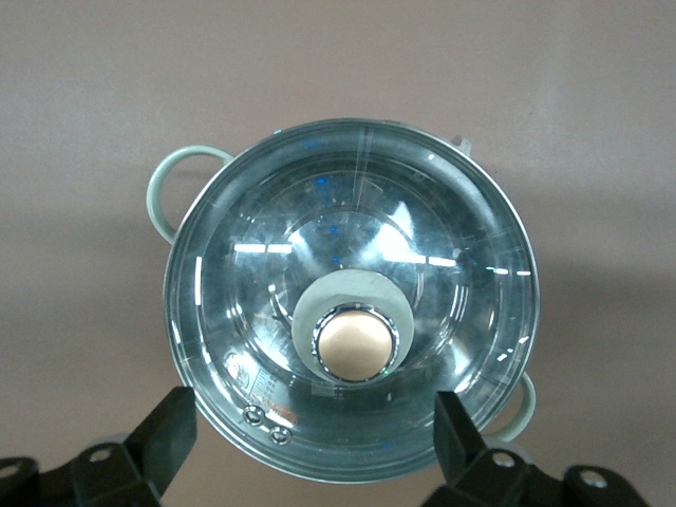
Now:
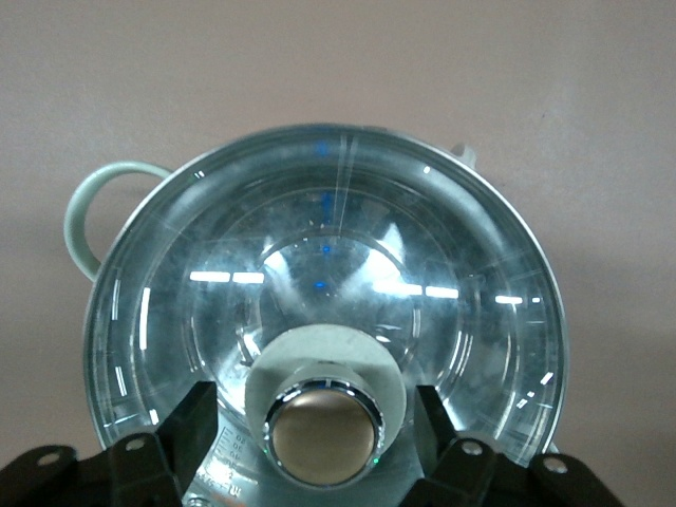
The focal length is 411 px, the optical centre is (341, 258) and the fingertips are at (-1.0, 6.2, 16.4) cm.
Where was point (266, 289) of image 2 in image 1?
[295, 256]
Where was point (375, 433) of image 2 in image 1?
[393, 342]
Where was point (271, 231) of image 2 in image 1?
[300, 208]
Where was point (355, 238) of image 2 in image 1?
[370, 213]
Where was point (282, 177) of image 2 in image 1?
[311, 162]
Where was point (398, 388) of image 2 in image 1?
[409, 319]
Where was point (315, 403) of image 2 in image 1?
[349, 320]
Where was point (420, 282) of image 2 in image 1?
[424, 252]
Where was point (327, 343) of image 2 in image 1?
[356, 283]
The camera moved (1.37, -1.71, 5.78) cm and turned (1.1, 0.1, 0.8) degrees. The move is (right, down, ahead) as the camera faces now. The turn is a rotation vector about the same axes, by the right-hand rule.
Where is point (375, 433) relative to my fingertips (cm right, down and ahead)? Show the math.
Match in image 1: (393, 342)
Lens distortion: small
With the camera's turn undone = (393, 342) rotated by (-1.1, -0.1, -0.8) degrees = (394, 350)
Disparity in y = 350 - 433 = -83 px
Pixels from centre = 350 - 258 = 92 px
Depth = (focal length × move down - pixels from centre × move ahead) / disparity = (411 × (-1.71) - 92 × 5.78) / (-83) = (-702.81 - 531.76) / (-83) = -1234.57 / (-83) = 14.9 cm
Right of the camera = (x - centre x) × depth / focal length = (375 - 341) × 14.9 / 411 = 1.2 cm
Down from the camera = (y - centre y) × depth / focal length = (433 - 258) × 14.9 / 411 = 6.3 cm
From the fingertips = (right, down, depth) - fingertips = (1.2, 6.3, 14.9) - (-1.0, 6.2, 16.4) = (2.2, 0.1, -1.5) cm
Between the fingers? maybe
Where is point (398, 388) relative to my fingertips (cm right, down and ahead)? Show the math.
Match in image 1: (409, 319)
Lens distortion: small
With the camera's turn undone = (409, 319) rotated by (-1.1, -0.1, -0.8) degrees = (409, 326)
Disparity in y = 326 - 388 = -62 px
Pixels from centre = 326 - 258 = 68 px
Depth = (focal length × move down - pixels from centre × move ahead) / disparity = (411 × (-1.71) - 68 × 5.78) / (-62) = (-702.81 - 393.04) / (-62) = -1095.85 / (-62) = 17.7 cm
Right of the camera = (x - centre x) × depth / focal length = (398 - 341) × 17.7 / 411 = 2.5 cm
Down from the camera = (y - centre y) × depth / focal length = (388 - 258) × 17.7 / 411 = 5.6 cm
From the fingertips = (right, down, depth) - fingertips = (2.5, 5.6, 17.7) - (-1.0, 6.2, 16.4) = (3.5, -0.6, 1.3) cm
Between the fingers? maybe
